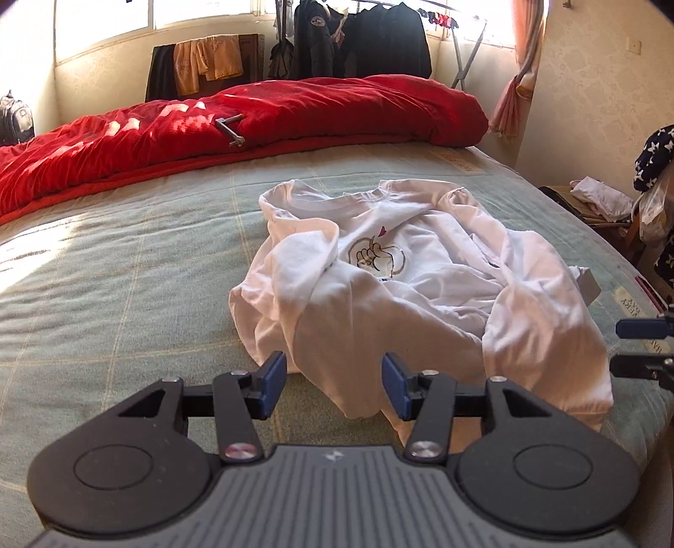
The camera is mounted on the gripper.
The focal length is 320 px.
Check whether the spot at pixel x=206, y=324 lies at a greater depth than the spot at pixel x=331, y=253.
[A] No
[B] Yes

B

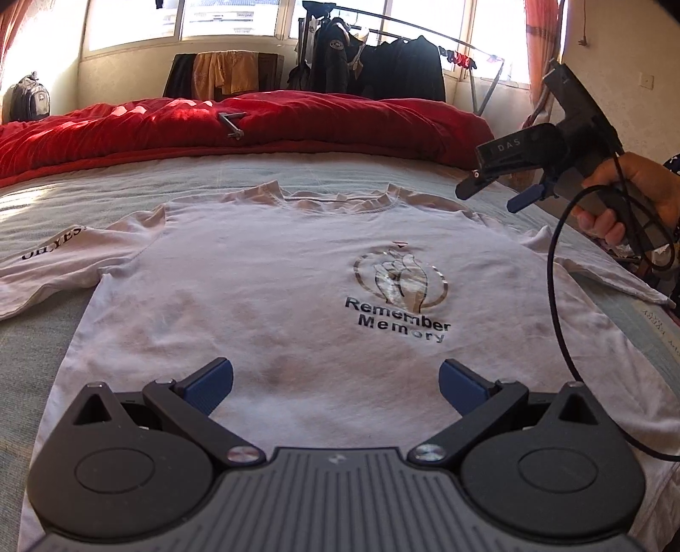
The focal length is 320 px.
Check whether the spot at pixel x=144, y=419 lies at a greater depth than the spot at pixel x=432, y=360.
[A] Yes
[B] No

B

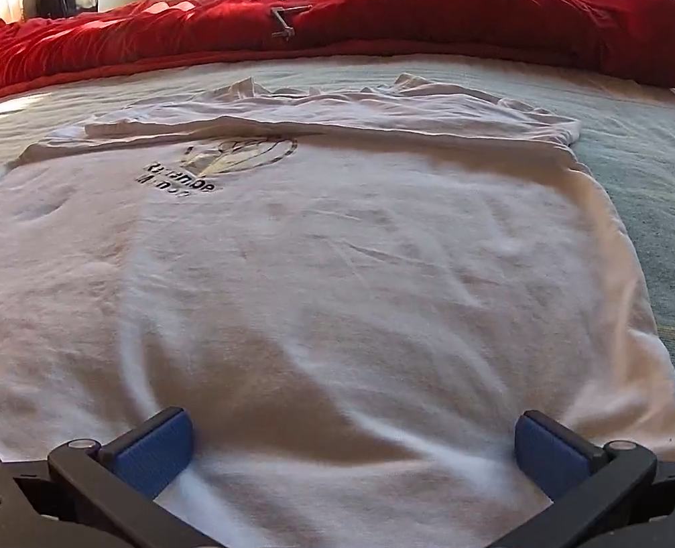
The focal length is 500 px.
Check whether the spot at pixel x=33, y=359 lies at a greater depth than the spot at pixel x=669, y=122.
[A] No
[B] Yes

A

